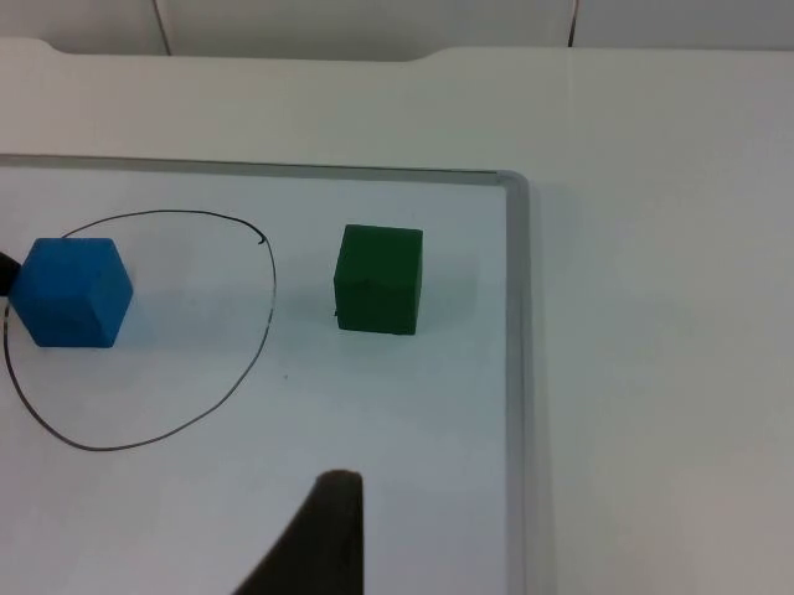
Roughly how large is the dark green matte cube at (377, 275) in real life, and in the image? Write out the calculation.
Real size ≈ 6.7 cm
Opposite edges: (373, 332), (382, 227)
Apparent size = √((382 − 373)² + (332 − 227)²) = 105 px
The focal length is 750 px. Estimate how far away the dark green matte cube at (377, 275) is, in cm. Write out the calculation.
Depth = focal length × real size / apparent size = 750 × 6.7 / 105 = 47.9 cm
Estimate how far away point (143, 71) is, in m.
0.712
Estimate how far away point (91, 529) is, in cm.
40.5
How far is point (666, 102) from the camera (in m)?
0.653
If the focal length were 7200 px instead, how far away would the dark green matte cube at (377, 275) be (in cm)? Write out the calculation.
Depth = focal length × real size / apparent size = 7200 × 6.7 / 105 = 459.4 cm
